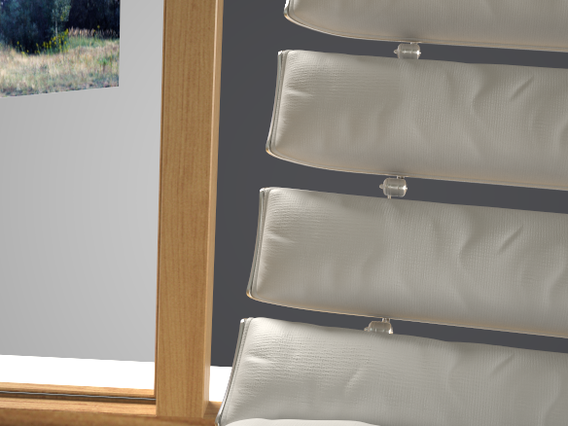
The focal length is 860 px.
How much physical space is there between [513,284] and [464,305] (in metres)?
0.05

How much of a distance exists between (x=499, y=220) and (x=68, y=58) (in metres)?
25.8

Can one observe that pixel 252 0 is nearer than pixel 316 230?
No

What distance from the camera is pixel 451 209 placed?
90 centimetres

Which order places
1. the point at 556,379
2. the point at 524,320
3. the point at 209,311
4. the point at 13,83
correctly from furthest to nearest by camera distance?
the point at 13,83
the point at 209,311
the point at 524,320
the point at 556,379

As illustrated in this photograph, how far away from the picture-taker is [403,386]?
82 cm

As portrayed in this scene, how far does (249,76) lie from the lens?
4.57 feet

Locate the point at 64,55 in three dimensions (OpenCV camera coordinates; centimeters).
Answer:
(-628, -453, 2519)

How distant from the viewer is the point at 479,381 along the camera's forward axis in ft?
2.67

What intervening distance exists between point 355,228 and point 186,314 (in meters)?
0.64

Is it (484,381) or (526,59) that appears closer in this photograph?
(484,381)

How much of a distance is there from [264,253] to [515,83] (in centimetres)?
32

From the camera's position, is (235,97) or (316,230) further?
(235,97)

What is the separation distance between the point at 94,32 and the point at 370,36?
26.7 meters

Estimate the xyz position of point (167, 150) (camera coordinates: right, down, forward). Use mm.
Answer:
(-186, -102, 1408)

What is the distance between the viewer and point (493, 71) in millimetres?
897

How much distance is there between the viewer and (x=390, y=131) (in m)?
0.90

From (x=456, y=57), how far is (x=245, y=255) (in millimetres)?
478

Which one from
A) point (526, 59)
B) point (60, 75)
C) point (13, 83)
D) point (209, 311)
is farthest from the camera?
point (60, 75)

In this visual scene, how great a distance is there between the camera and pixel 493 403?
0.81m

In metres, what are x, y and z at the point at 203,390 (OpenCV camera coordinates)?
(-0.13, 0.30, 1.49)

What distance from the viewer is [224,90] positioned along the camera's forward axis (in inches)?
55.2

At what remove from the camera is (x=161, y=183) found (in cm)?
142
